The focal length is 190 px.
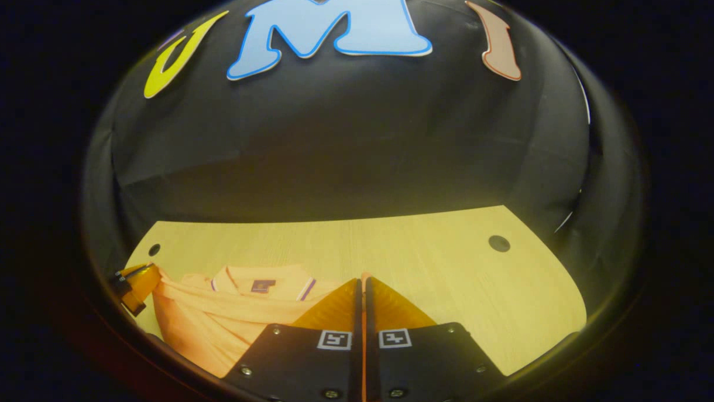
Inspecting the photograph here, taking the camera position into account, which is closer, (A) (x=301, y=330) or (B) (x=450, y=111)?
(A) (x=301, y=330)

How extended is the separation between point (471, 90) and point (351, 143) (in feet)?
0.885

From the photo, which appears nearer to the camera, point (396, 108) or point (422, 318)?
point (422, 318)

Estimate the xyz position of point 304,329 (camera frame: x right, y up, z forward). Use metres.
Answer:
(-0.024, -0.064, 0.066)

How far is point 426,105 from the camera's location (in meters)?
0.288

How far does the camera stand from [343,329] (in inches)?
2.86

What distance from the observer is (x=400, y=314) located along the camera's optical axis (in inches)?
3.36

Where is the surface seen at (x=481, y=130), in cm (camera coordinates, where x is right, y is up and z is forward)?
(25.9, 17.3, 31.9)

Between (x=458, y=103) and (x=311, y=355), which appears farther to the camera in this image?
(x=458, y=103)

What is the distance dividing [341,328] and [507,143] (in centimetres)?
50.5

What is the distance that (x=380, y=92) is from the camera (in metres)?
0.271

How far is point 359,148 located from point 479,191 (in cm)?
32.1

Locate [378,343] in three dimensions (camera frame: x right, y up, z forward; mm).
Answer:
(9, -65, 58)

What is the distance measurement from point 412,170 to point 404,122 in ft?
0.356

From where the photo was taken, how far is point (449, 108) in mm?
290

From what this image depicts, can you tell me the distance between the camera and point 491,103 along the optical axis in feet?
0.916

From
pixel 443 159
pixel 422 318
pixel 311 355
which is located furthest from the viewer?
pixel 443 159

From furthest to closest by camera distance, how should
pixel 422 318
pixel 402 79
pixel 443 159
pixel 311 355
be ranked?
pixel 443 159 > pixel 402 79 > pixel 422 318 > pixel 311 355

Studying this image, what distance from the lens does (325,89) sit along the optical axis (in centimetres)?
25.9

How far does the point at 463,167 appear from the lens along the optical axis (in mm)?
369

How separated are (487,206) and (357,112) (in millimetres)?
430

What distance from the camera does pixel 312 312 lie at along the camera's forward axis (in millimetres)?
88

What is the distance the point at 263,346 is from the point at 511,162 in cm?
56.6
